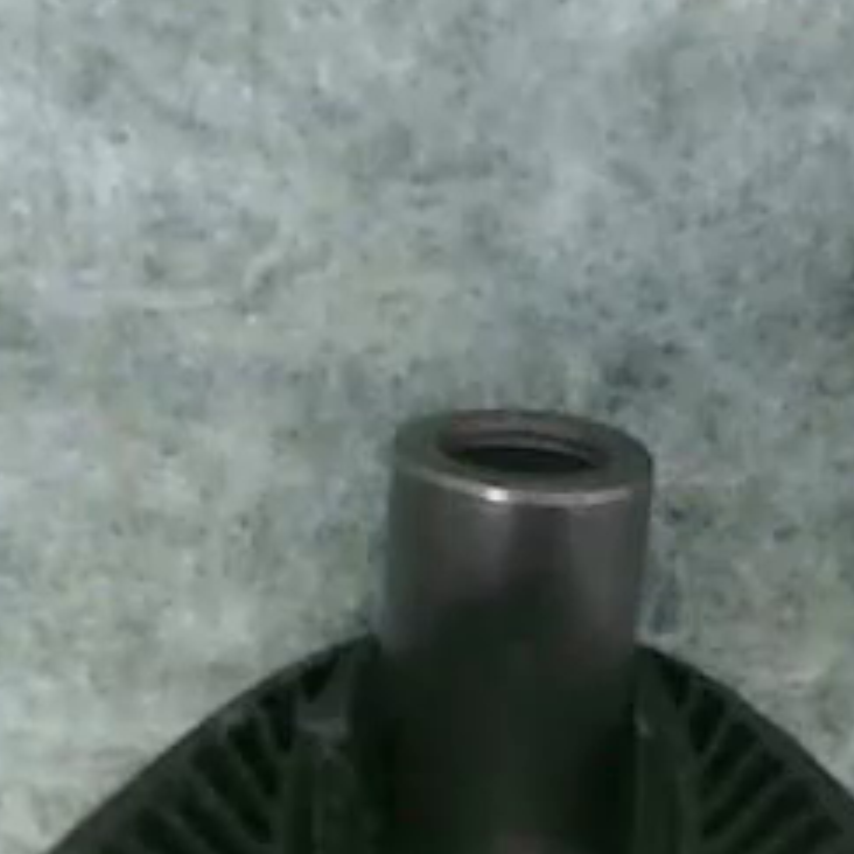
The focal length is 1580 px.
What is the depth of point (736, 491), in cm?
13.5
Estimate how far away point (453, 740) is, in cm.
11.8
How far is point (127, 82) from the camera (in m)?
0.125
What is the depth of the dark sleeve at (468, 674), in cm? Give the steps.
Real span ≈ 2.0 cm
Edges: (377, 668), (632, 685)
Span in the image = √((632 − 377)² + (685 − 668)²) = 256 px
Distance from the camera = focal length × real span / span in the image = 1580 × 2.0 / 256 = 12.3 cm
